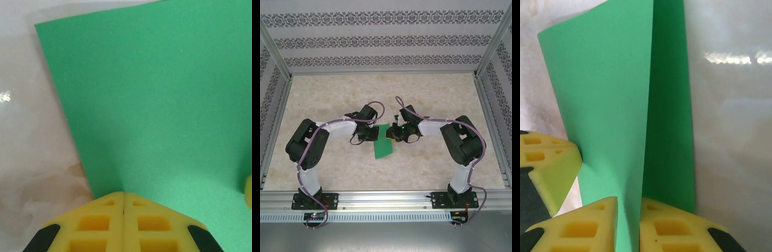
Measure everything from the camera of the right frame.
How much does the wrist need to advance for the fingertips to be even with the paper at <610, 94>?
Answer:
~1.6 centimetres.
